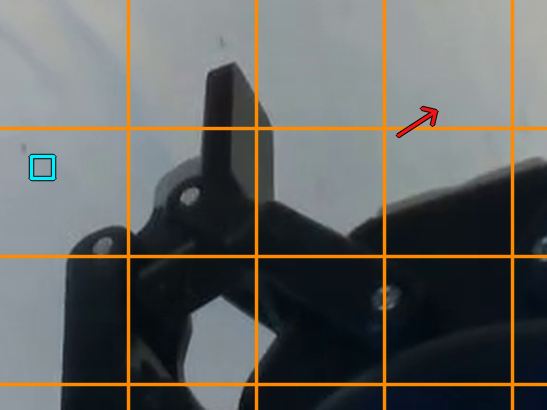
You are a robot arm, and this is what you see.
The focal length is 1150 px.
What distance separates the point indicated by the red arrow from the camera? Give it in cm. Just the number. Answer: 50.2
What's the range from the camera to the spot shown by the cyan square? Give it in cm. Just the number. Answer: 54.4
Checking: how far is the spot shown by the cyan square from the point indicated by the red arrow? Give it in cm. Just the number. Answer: 18.6
